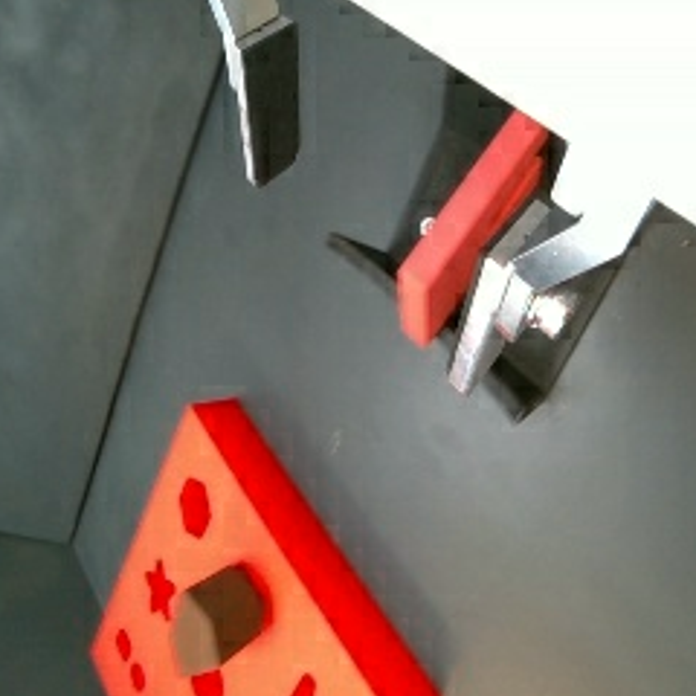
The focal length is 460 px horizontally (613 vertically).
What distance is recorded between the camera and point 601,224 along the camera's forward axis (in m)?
0.087

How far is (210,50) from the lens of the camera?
0.379 m

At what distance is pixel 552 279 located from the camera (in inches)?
3.81

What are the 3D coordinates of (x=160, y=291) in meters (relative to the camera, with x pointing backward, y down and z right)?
(-0.435, -0.041, -0.183)

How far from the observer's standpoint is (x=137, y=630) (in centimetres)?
37.8

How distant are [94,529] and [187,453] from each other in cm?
24.1

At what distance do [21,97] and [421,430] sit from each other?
0.378m

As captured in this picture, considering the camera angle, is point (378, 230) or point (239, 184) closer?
point (378, 230)

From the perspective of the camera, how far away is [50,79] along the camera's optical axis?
1.181 ft

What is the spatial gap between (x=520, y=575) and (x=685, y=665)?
0.079m

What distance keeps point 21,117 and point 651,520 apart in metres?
0.495

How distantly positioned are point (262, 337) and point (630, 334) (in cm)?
25.3

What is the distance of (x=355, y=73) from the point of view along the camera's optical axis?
32.4 centimetres

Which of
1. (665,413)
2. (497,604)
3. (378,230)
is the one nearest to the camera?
(665,413)

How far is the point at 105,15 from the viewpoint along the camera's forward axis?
0.353m

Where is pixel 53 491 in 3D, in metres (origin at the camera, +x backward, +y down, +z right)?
(-0.491, 0.120, -0.328)

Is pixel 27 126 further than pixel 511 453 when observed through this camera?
Yes

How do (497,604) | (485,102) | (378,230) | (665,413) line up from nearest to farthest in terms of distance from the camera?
1. (665,413)
2. (485,102)
3. (497,604)
4. (378,230)

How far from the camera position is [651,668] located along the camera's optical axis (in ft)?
0.785

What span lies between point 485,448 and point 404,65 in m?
0.196

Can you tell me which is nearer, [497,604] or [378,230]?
[497,604]

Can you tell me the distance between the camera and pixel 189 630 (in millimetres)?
270

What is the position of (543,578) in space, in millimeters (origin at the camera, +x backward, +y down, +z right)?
(-264, 99, 112)
